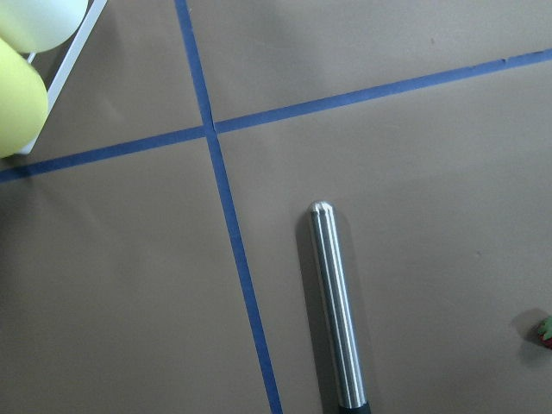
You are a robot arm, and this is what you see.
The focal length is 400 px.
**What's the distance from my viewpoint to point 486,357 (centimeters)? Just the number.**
36.0

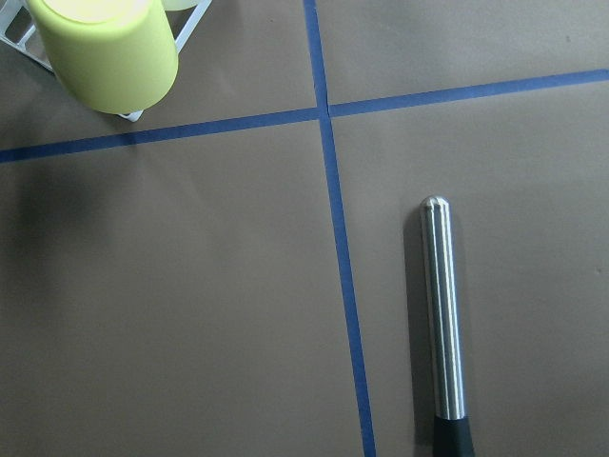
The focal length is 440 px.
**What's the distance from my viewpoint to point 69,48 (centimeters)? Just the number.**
20.8

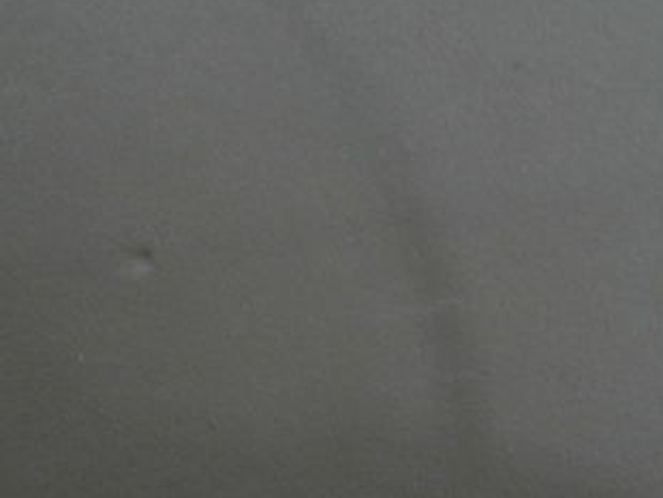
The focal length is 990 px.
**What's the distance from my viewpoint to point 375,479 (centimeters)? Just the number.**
16.5

